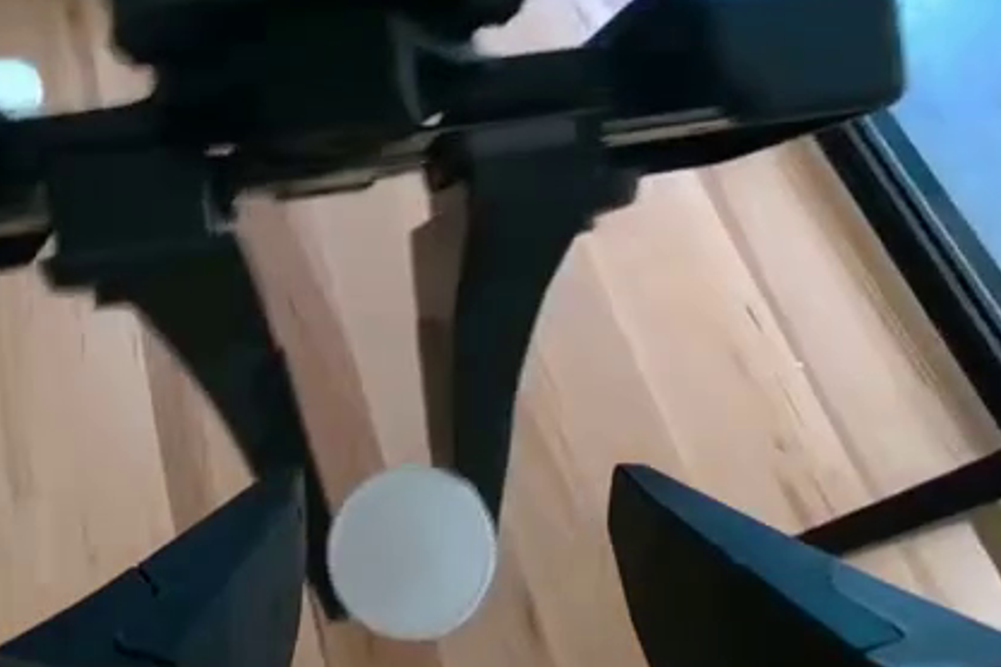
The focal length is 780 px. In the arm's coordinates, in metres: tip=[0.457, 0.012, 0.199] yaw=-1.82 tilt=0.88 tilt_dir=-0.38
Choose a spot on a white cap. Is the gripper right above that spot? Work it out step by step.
White cap: pixel (411, 538)
Where the gripper would land: (462, 508)
Offset right in the image: about -0.007 m
Offset up in the image: about -0.004 m
Image right, in the arm's axes = (cos(yaw), sin(yaw)) = (cos(-1.82), sin(-1.82)) = (-0.247, -0.969)
Image up, in the arm's axes = (-sin(yaw), cos(yaw)) = (0.969, -0.247)
Move = offset right * image right + offset up * image up = -0.007 * (-0.247, -0.969) + (-0.004) * (0.969, -0.247) = (-0.002, 0.008) m
Goal = tip + move = (0.457, 0.012) + (-0.002, 0.008) = (0.455, 0.020) m
Distance to move = sqrt((-0.002)^2 + 0.008^2) = 0.008 m
Lined up (within 0.02 m)? 0.008 < 0.02, so yes
